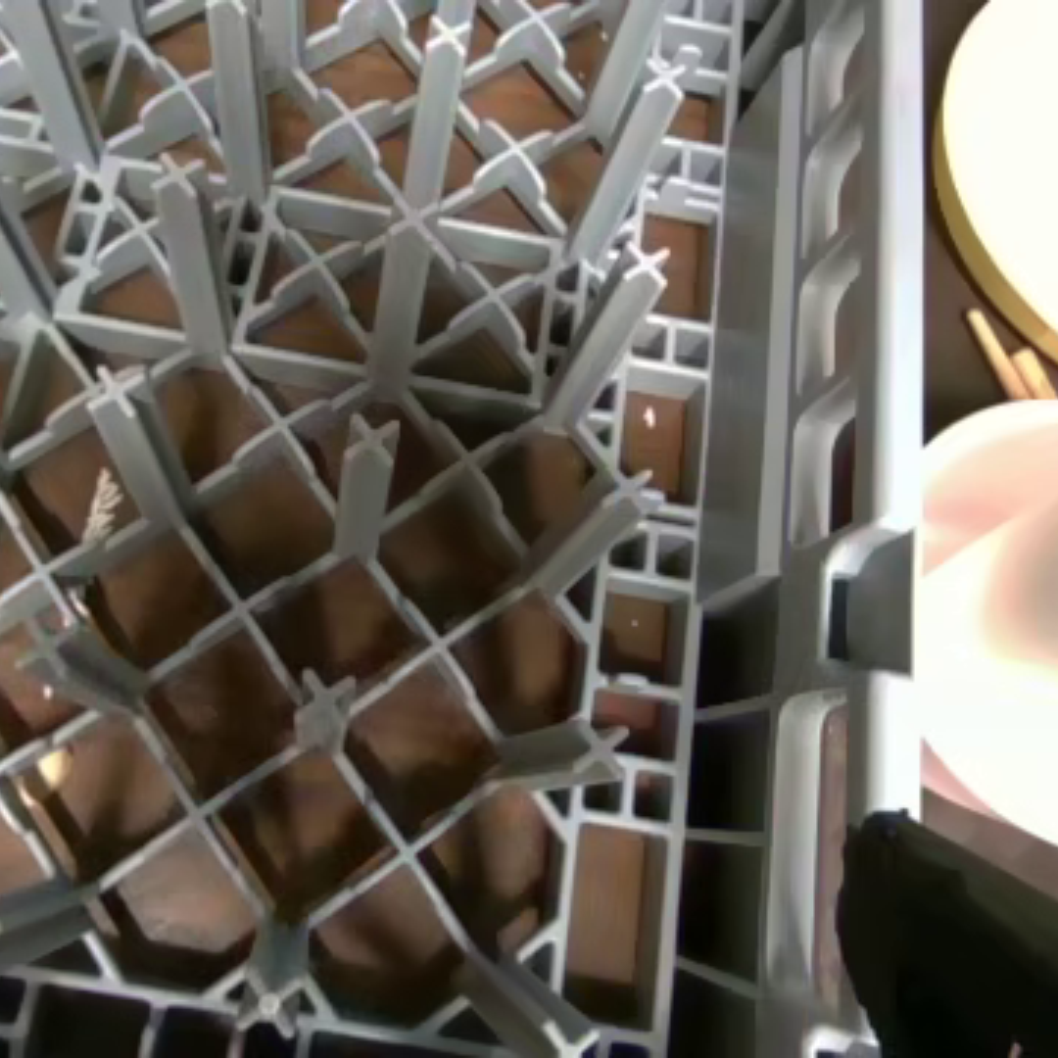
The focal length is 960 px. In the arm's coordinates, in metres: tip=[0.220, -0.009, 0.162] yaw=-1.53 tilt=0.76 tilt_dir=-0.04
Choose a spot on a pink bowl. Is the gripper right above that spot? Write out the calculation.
Pink bowl: pixel (1012, 559)
Going straight down, the gripper lands at: (330, 843)
Error right in the picture: about 0.157 m
Error up in the picture: about 0.067 m
Picture right, in the arm's axes = (cos(yaw), sin(yaw)) = (cos(-1.53), sin(-1.53)) = (0.041, -0.999)
Picture up, in the arm's axes = (-sin(yaw), cos(yaw)) = (0.999, 0.041)
Move = error right * picture right + error up * picture up = 0.157 * (0.041, -0.999) + 0.067 * (0.999, 0.041) = (0.073, -0.154) m
New position = tip + move = (0.220, -0.009) + (0.073, -0.154) = (0.293, -0.163) m
Distance to move = sqrt(0.073^2 + (-0.154)^2) = 0.170 m
Lined up (within 0.02 m)? 0.170 >= 0.02, so no
